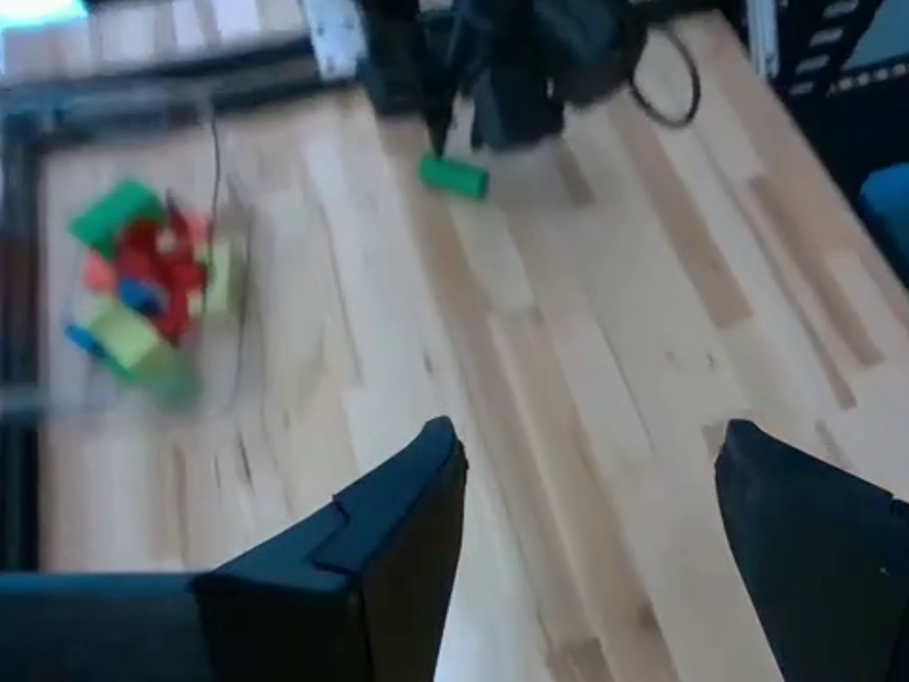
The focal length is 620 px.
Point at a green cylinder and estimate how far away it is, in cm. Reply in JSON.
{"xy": [453, 177], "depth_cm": 55.2}
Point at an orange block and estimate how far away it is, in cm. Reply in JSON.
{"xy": [99, 275], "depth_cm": 48.8}
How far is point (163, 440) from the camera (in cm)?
47.0
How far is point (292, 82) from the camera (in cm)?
60.6
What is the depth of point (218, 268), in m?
0.50
